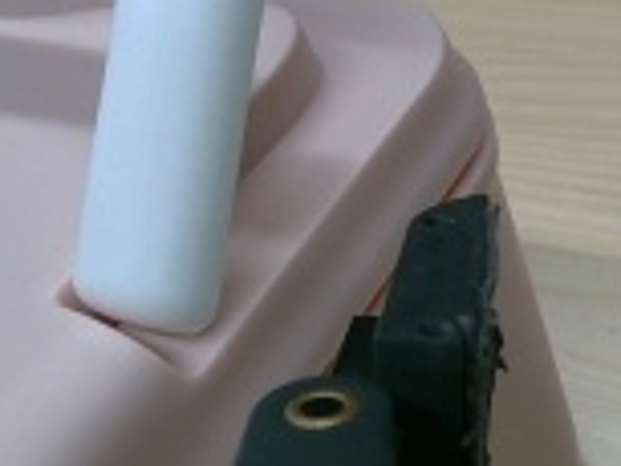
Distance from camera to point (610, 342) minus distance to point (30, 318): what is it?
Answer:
12.9 centimetres.
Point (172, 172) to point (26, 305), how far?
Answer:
3.2 centimetres.
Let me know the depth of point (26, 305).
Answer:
13.6 centimetres.
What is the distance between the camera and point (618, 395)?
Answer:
25.0 centimetres.
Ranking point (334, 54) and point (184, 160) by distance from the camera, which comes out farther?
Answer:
Point (334, 54).
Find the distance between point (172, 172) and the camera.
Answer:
12.1 centimetres.
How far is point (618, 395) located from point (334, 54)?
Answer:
14.8 centimetres.
